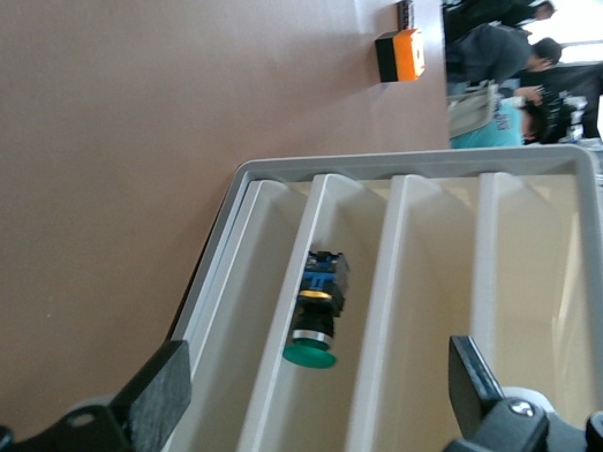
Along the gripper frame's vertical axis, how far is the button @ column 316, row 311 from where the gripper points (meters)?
down: 0.043 meters
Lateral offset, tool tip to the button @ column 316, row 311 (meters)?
left: 0.013 meters
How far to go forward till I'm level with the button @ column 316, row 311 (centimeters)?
about 14.6 centimeters
